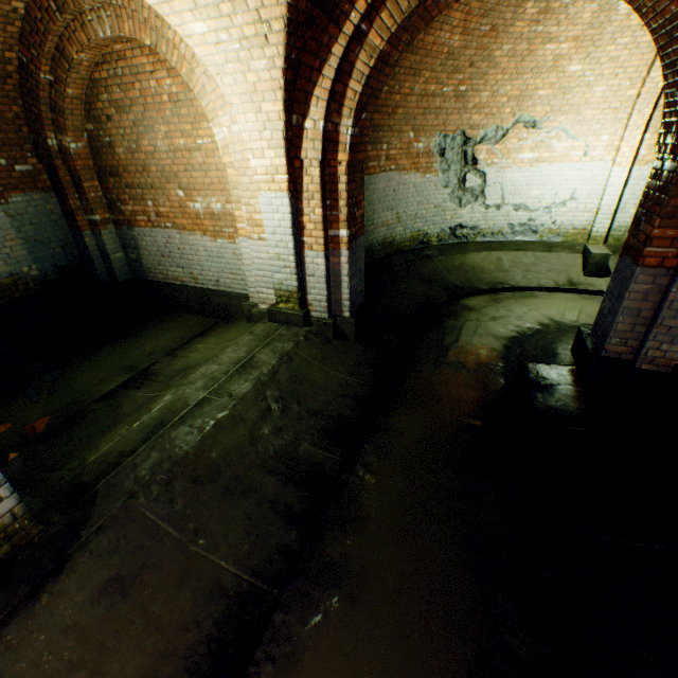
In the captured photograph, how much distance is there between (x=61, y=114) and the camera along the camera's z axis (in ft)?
17.8

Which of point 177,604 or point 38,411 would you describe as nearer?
point 177,604

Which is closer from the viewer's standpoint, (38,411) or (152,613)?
(152,613)

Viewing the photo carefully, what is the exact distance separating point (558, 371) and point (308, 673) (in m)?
4.24

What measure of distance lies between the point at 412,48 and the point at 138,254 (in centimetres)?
601

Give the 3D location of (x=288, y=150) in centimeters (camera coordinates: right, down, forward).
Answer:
(-60, -224, 405)

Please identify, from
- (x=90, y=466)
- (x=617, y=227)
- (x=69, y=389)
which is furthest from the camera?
(x=617, y=227)

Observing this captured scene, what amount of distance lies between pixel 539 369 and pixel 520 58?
5.61 meters

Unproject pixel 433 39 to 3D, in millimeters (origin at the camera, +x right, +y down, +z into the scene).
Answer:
(1467, -4631, 5246)

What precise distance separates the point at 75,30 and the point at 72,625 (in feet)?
22.2

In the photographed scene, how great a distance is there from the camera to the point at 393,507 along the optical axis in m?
3.06

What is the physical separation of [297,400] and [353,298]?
1902mm

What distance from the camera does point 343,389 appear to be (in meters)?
4.32

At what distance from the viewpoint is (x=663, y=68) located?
3188mm

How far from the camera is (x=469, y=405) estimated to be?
421 centimetres

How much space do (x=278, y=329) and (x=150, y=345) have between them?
2.39 metres

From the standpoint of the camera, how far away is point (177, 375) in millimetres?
4605

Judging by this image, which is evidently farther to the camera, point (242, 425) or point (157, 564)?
point (242, 425)

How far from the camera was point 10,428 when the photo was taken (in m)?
4.12

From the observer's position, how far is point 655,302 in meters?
3.57

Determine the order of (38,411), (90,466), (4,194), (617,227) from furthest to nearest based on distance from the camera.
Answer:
1. (617,227)
2. (4,194)
3. (38,411)
4. (90,466)

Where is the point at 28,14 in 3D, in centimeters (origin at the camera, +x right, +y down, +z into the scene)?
(-423, -442, 461)

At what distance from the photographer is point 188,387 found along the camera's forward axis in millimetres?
3930
